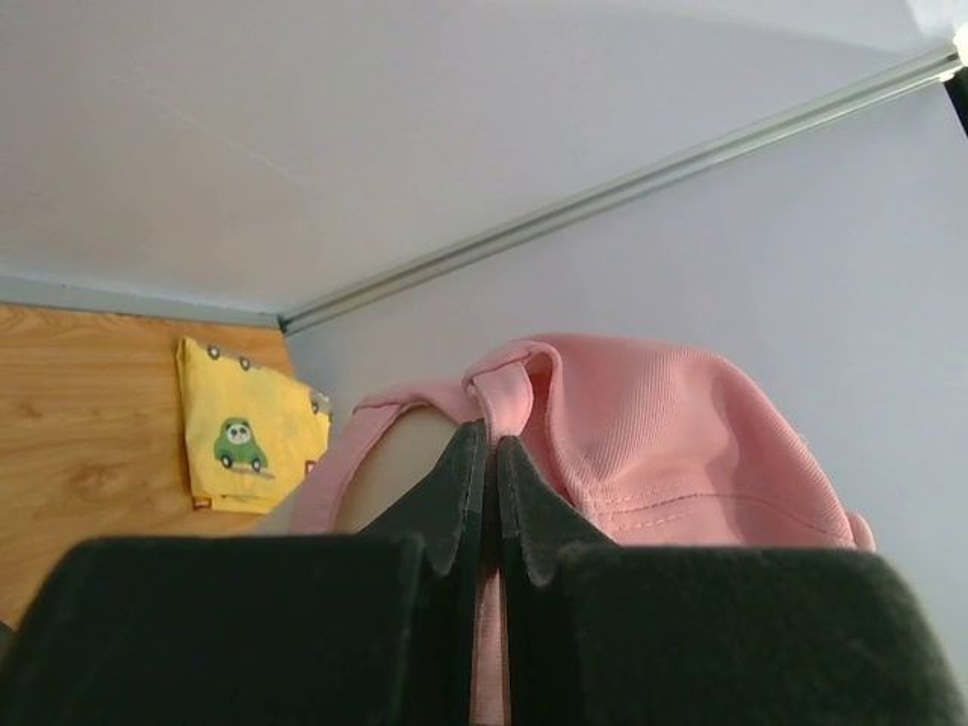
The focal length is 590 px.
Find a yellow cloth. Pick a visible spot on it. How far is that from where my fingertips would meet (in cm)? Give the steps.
Where the fingertips would meet: at (490, 441), depth ≈ 14.9 cm
Yellow cloth: at (257, 424), depth ≈ 70.6 cm
Ahead = object depth - fingertip depth = 70.6 - 14.9 = 55.7 cm
Right of the fingertips ≈ -28.2 cm
Down from the fingertips ≈ 4.9 cm
Straight-line distance = √(ahead² + right² + down²) = √(55.7² + (-28.2)² + 4.9²) = 62.6 cm
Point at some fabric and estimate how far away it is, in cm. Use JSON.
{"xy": [657, 437], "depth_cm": 16.7}
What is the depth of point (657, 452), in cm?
16.6
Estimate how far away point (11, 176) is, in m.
0.367
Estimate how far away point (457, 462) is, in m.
0.116
